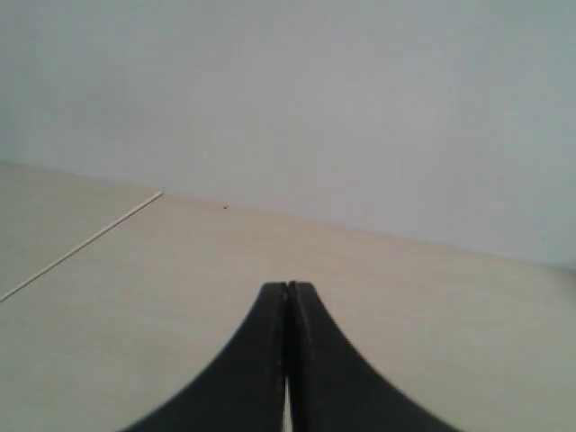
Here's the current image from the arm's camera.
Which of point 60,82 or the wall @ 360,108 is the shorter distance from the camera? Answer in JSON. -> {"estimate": "wall @ 360,108"}
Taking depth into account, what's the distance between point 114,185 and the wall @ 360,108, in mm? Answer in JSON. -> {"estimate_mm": 437}
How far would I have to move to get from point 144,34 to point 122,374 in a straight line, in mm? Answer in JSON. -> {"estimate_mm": 476}
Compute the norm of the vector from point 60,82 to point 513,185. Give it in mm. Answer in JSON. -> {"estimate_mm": 696}
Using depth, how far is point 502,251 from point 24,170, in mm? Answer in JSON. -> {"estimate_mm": 798}
